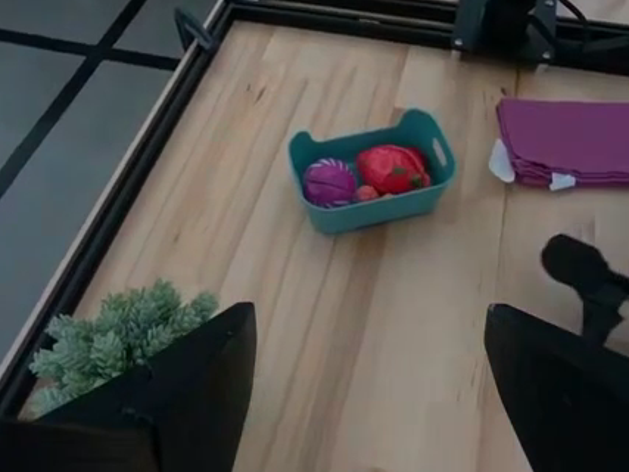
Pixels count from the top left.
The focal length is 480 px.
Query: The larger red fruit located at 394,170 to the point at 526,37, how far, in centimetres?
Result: Roughly 28.5 cm.
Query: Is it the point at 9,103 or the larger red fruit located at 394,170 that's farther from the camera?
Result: The point at 9,103.
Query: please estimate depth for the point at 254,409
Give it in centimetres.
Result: Roughly 40.0 cm.
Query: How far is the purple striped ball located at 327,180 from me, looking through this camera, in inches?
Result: Roughly 18.3 in.
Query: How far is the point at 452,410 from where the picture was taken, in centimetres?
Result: Roughly 39.2 cm.
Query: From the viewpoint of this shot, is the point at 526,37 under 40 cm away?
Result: No.
